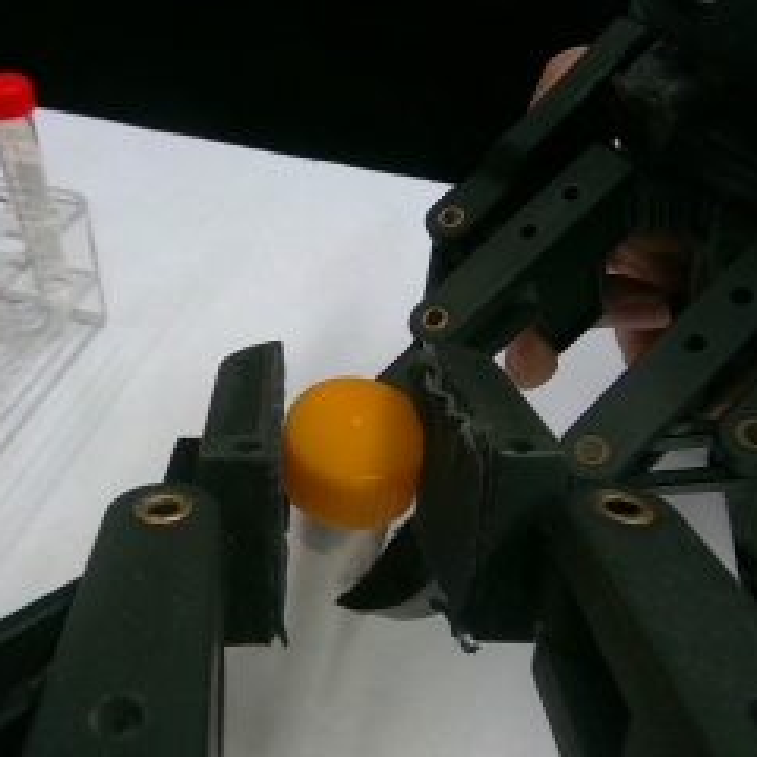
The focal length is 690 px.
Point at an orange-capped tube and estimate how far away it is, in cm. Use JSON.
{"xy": [354, 427], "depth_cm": 8.5}
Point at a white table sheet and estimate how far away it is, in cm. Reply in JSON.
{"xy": [260, 244], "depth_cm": 41.1}
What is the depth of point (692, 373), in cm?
10.6
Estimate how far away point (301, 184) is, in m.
0.464
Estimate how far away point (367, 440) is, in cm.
8.4
